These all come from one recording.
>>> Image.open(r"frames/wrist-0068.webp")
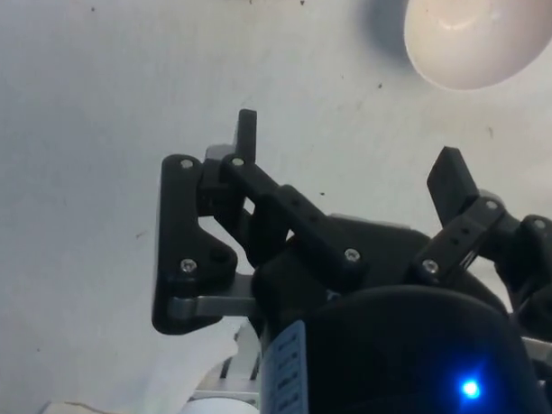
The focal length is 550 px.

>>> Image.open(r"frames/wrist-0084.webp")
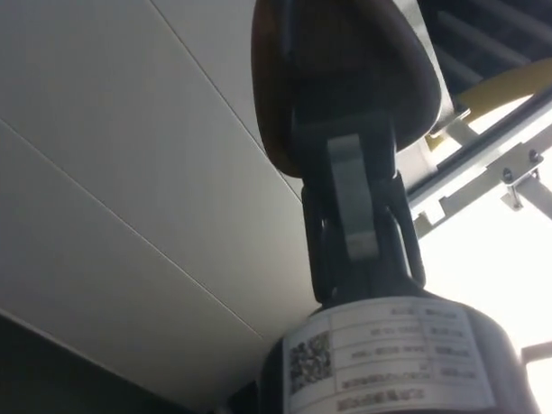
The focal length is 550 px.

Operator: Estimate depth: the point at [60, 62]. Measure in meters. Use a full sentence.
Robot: The picture puts the point at [60, 62] at a depth of 0.891 m.
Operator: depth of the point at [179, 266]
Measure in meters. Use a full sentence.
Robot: The point at [179, 266] appears at a camera distance of 1.263 m.
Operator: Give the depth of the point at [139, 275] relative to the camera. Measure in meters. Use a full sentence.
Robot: Relative to the camera, the point at [139, 275] sits at a depth of 1.241 m.
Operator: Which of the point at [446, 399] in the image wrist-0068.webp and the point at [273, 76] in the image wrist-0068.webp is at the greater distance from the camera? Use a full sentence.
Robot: Given the point at [446, 399] in the image wrist-0068.webp and the point at [273, 76] in the image wrist-0068.webp, the farther one from the lens is the point at [273, 76] in the image wrist-0068.webp.
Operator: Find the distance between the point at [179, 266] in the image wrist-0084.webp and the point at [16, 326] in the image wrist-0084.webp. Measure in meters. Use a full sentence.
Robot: A string stretched from the point at [179, 266] in the image wrist-0084.webp to the point at [16, 326] in the image wrist-0084.webp would measure 0.381 m.
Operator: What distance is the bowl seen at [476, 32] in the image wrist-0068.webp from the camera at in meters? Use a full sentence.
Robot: Looking through the camera, the bowl seen at [476, 32] in the image wrist-0068.webp is about 0.444 m away.
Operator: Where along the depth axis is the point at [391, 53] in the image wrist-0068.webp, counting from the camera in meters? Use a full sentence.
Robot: From where the picture was taken, the point at [391, 53] in the image wrist-0068.webp is about 0.462 m away.
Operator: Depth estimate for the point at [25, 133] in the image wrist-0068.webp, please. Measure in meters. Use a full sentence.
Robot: Measured from the camera, the point at [25, 133] in the image wrist-0068.webp is 0.474 m away.
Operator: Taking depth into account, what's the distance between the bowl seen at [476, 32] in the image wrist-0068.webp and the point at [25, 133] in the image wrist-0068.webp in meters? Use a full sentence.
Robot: The distance of the bowl seen at [476, 32] in the image wrist-0068.webp from the point at [25, 133] in the image wrist-0068.webp is about 0.383 m.
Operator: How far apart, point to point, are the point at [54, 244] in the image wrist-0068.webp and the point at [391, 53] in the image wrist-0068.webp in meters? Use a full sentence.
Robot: distance from the point at [54, 244] in the image wrist-0068.webp to the point at [391, 53] in the image wrist-0068.webp is roughly 0.370 m
